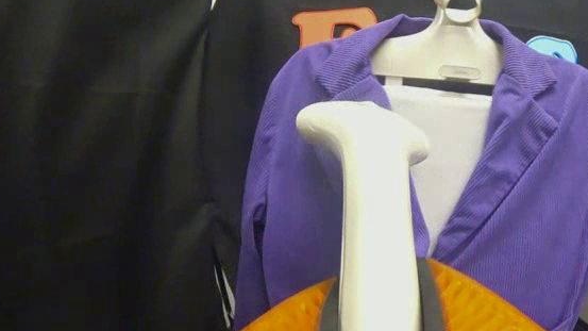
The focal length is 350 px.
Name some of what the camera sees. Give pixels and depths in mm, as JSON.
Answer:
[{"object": "purple jacket", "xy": [535, 192], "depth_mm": 306}, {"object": "garment steamer", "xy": [372, 236], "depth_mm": 124}]

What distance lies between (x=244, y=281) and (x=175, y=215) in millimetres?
701

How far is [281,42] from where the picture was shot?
1090 millimetres

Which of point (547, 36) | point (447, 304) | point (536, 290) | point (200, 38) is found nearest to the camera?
point (447, 304)

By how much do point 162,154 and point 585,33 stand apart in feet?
4.802

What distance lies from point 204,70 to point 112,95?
43.8 cm

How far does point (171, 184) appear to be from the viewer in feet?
3.389

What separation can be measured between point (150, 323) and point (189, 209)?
0.450 metres

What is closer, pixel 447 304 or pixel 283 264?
pixel 447 304

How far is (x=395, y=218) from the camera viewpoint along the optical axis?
130 mm

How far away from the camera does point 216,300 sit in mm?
1168

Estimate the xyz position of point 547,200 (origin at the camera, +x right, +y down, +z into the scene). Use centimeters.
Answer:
(26.8, 5.2, 30.4)

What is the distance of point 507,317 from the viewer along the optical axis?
7.7cm

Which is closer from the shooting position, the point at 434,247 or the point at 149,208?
the point at 434,247

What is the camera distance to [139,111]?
90.3 centimetres

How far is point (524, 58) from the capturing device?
12.78 inches

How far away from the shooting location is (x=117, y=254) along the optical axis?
818 millimetres

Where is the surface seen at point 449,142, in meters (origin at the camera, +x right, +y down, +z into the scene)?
(0.165, -0.027, 0.345)
